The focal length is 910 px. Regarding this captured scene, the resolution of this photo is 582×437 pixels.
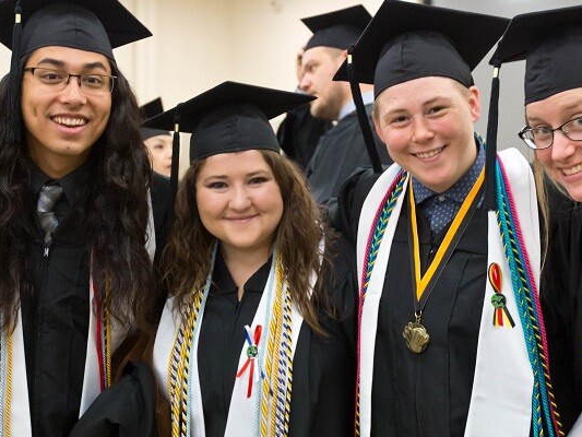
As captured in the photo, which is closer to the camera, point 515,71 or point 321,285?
point 321,285

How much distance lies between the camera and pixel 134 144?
270cm

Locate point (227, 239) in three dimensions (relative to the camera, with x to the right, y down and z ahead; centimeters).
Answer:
(-18, 6, 255)

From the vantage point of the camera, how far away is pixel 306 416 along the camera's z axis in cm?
246

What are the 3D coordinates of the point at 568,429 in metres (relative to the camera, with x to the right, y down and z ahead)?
(0.74, 0.56, 2.42)

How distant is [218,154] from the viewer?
2625 mm

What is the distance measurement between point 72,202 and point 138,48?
22.1ft

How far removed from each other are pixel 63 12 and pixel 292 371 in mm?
1234

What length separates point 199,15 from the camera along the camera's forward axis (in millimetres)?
9656

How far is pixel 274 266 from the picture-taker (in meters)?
2.58

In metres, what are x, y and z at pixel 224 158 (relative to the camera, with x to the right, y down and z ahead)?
(-0.19, -0.17, 2.61)

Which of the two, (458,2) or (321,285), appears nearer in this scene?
(321,285)

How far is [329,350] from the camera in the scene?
252 cm

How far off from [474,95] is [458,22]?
0.22 meters

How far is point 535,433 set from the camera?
237 centimetres

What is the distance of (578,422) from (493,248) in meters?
0.50

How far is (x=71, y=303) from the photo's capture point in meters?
2.54

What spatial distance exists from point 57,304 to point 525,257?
1.28m

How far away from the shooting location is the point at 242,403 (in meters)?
2.46

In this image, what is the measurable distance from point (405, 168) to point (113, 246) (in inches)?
33.7
